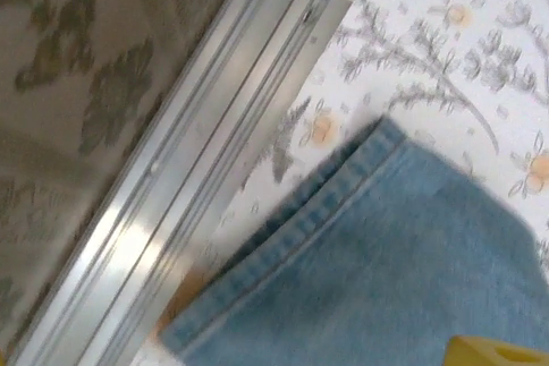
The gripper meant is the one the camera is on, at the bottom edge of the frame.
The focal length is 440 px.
How much does the wrist need to advance for the fingertips to be even with the trousers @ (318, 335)? Tell me briefly.

Roughly 3.5 inches ahead of the tips.

Left or right: where is the trousers relative to the jaws? Tell me briefly.

Going by the photo, right.

